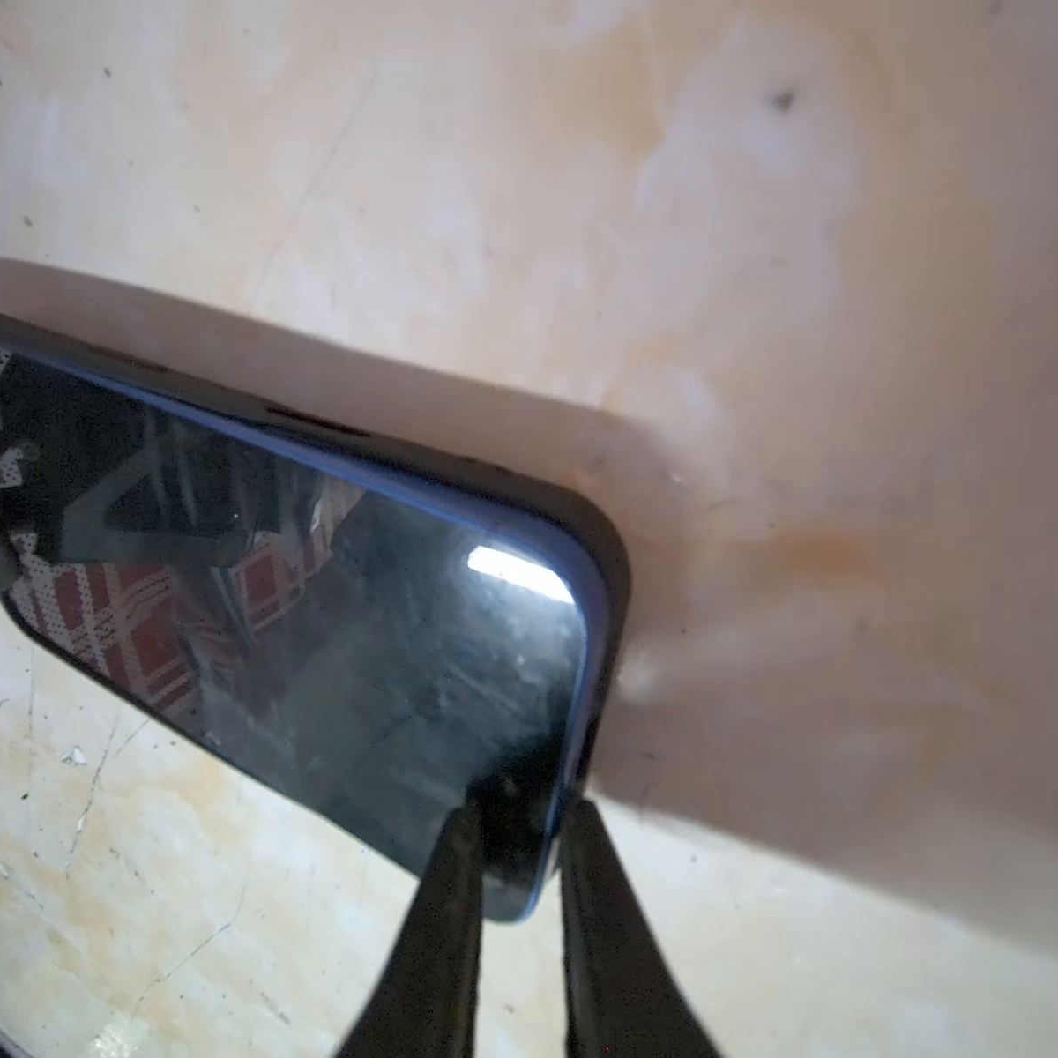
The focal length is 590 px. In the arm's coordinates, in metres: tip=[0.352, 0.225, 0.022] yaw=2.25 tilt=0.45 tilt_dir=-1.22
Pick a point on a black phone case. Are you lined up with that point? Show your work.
Black phone case: pixel (613, 587)
Going straight down, the gripper lands at: (515, 851)
Gap right in the picture ≈ 0.012 m
Gap up in the picture ≈ 0.044 m
Picture right, in the arm's axes = (cos(yaw), sin(yaw)) = (cos(2.25), sin(2.25)) = (-0.628, 0.778)
Picture up, in the arm's axes = (-sin(yaw), cos(yaw)) = (-0.778, -0.628)
Move = gap right × picture right + gap up × picture up = 0.012 × (-0.628, 0.778) + 0.044 × (-0.778, -0.628) = (-0.042, -0.018) m
Goal = tip + move = (0.352, 0.225) + (-0.042, -0.018) = (0.310, 0.207) m
Distance to move = √((-0.042)² + (-0.018)²) = 0.046 m
Lined up (within 0.02 m)? 0.046 ≥ 0.02, so no
